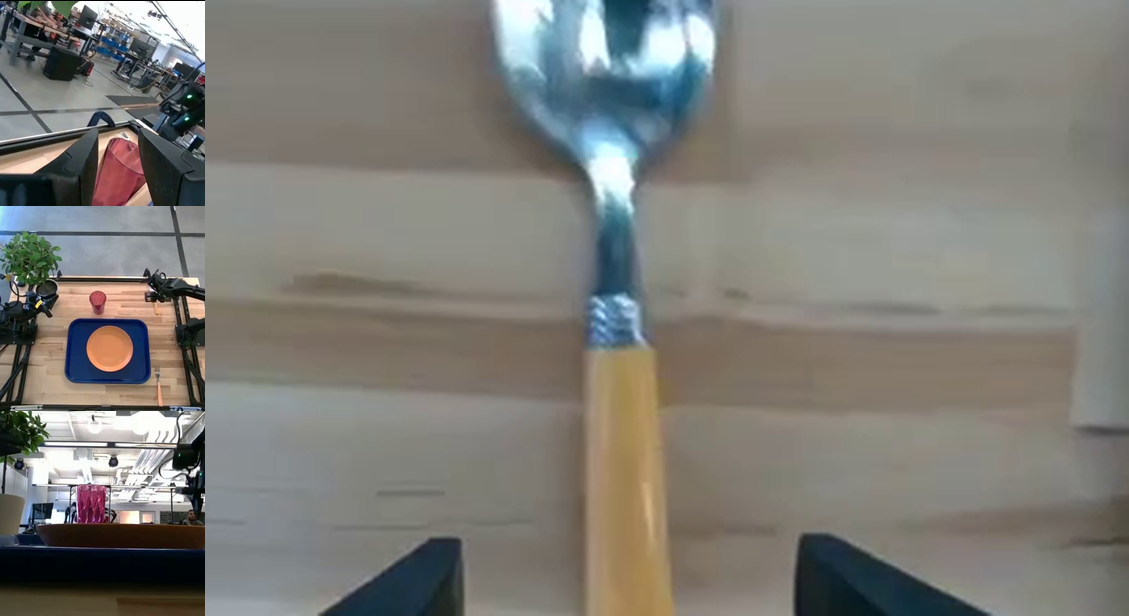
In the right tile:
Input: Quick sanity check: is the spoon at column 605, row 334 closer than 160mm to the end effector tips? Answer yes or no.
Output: Yes
